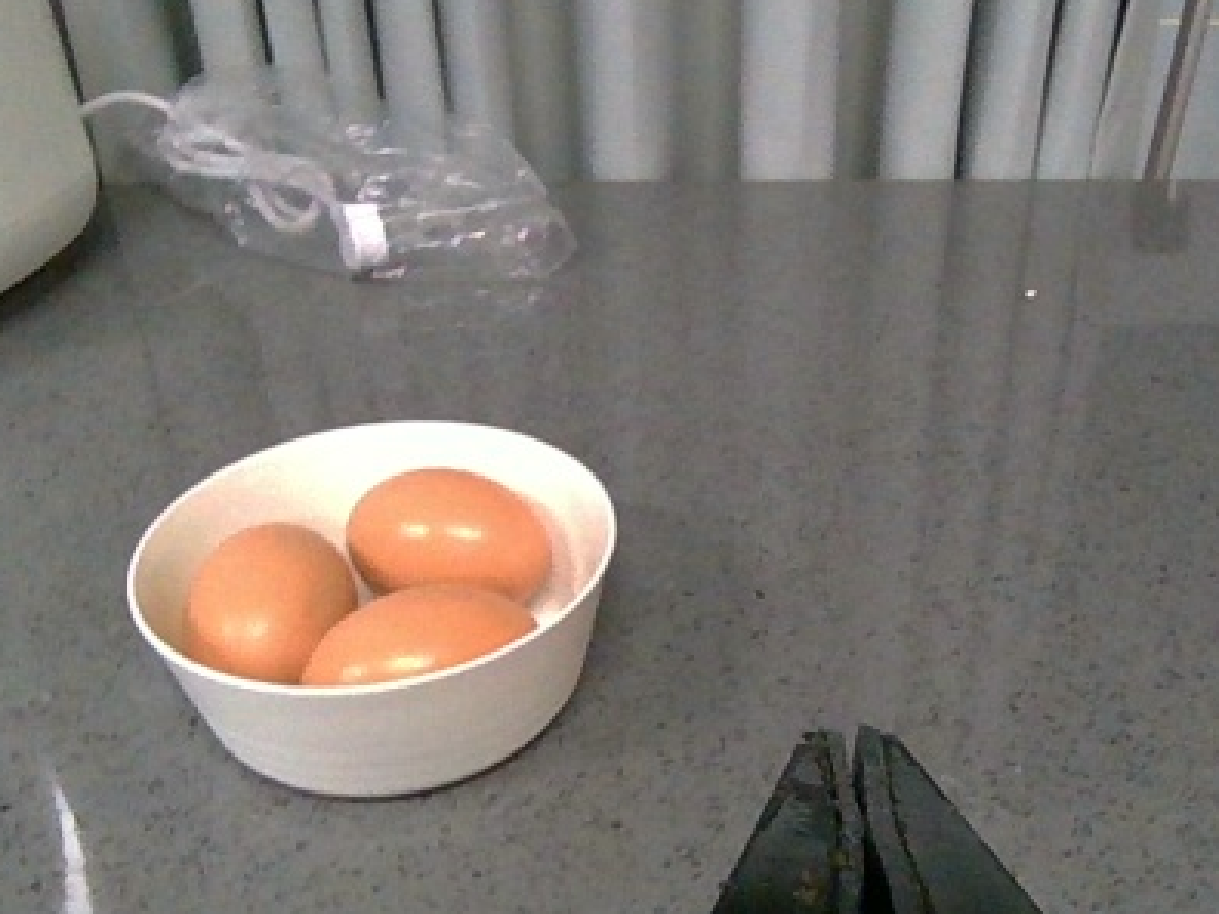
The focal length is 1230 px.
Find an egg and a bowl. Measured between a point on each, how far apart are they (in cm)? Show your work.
Egg: pixel (276, 585), depth ≈ 30.4 cm
Bowl: pixel (421, 733), depth ≈ 27.9 cm
Gap in the image plane ≈ 5.3 cm
Depth gap = 30.4 - 27.9 = 2.5 cm
Total distance = sqrt(gap in the image plane^2 + depth gap^2) = sqrt(5.3^2 + 2.5^2) = 5.9 cm
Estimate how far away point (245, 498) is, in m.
0.339
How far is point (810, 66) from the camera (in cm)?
70.9
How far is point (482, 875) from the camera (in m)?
0.283
